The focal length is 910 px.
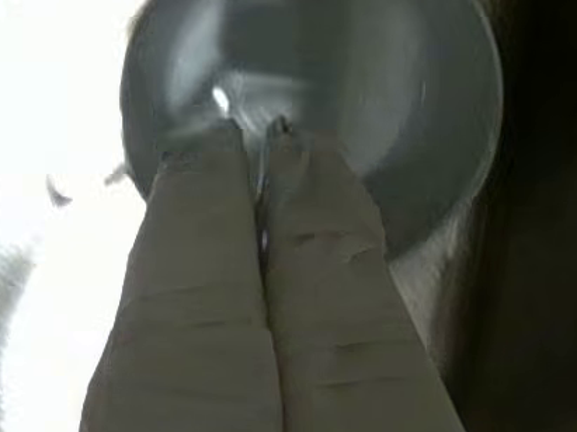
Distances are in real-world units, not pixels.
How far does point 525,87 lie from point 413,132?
0.040m

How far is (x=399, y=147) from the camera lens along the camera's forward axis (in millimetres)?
329

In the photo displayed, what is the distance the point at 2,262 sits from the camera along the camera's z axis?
347mm

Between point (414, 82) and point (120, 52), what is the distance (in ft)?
0.351

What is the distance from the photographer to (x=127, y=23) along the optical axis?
329 mm

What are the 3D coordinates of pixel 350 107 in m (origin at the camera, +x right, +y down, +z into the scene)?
(0.021, -0.039, 0.330)

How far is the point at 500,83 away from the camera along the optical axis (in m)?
0.304

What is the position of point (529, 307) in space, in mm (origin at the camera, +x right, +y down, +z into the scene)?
(77, 30, 310)

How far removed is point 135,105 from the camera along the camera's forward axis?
1.033ft

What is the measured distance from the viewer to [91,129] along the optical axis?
13.31 inches

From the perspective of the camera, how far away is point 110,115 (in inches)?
13.25

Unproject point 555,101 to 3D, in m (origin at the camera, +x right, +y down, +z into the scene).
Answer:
(0.083, -0.037, 0.304)

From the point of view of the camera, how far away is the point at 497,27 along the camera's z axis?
0.327 meters

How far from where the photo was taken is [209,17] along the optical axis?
318 millimetres
